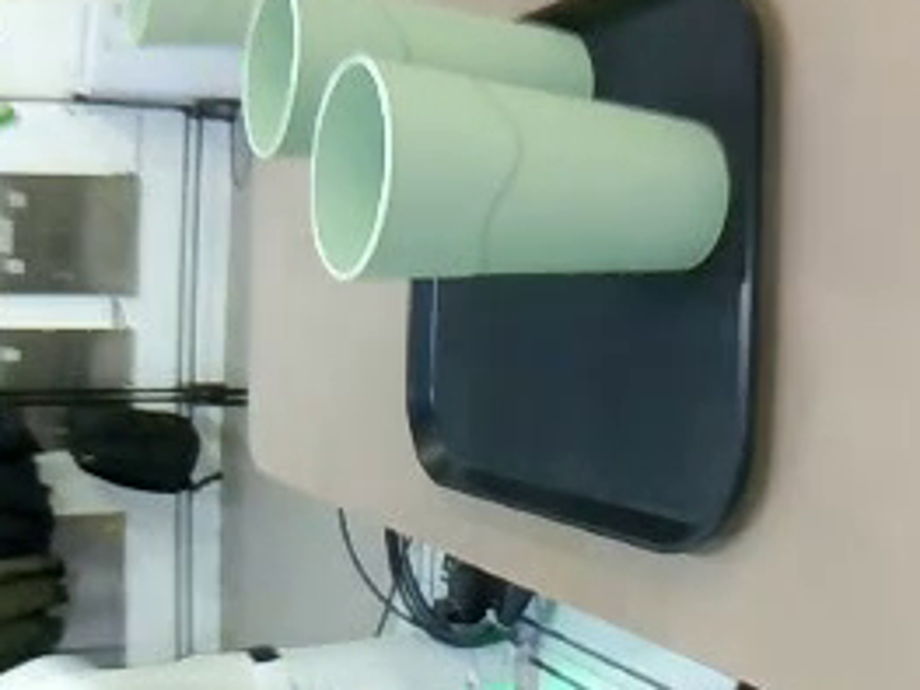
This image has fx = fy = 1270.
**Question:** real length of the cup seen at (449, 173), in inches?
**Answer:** 6.8

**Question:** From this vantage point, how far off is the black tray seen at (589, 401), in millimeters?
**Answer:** 624

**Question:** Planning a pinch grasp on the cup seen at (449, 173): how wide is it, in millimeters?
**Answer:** 71

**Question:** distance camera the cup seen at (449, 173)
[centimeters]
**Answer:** 44.9

